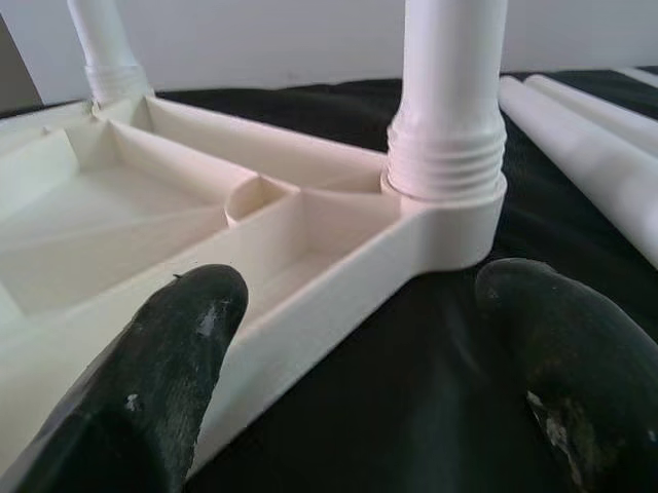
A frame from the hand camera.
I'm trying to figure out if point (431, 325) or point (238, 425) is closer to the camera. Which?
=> point (238, 425)
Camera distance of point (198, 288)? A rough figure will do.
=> 0.08 m
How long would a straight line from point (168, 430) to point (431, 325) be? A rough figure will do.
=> 0.13 m
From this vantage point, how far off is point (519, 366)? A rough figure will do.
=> 0.08 m
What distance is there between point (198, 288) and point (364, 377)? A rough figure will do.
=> 0.09 m
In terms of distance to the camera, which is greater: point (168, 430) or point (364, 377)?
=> point (364, 377)
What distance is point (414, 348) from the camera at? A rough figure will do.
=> 0.16 m
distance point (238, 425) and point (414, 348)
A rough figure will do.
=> 0.07 m
